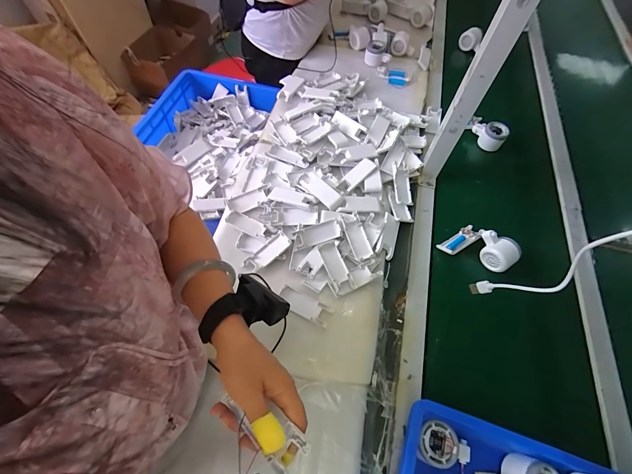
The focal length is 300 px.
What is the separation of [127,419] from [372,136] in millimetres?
696

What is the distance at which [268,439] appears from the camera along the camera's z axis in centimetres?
26.9

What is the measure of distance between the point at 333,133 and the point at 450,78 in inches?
29.37

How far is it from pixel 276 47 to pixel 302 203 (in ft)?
1.85

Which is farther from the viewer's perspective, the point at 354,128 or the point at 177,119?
the point at 177,119

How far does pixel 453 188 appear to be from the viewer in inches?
37.03

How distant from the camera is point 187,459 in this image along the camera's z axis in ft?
1.45

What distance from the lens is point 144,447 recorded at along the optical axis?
0.980 feet

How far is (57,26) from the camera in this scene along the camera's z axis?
80.3 centimetres

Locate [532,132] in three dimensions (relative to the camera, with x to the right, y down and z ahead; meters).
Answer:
(0.593, -0.286, 0.831)

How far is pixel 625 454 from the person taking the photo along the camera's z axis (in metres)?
0.47

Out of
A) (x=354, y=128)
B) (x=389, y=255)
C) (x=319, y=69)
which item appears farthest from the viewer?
(x=319, y=69)

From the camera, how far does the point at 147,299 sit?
28.2 centimetres

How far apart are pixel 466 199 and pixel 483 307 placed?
474mm

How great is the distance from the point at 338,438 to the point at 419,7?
1277 millimetres

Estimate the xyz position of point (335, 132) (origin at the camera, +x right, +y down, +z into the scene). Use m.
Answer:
(0.048, -0.254, 0.735)

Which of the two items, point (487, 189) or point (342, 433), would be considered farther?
point (487, 189)

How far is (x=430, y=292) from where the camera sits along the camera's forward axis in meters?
0.60

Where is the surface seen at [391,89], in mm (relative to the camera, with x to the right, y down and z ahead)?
(224, -438, 899)

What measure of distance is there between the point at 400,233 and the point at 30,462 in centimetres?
60.2

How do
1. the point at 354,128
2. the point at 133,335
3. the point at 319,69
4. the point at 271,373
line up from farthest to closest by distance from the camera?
the point at 319,69 > the point at 354,128 > the point at 271,373 > the point at 133,335

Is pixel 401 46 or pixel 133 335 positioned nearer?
pixel 133 335

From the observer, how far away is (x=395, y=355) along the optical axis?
538 millimetres
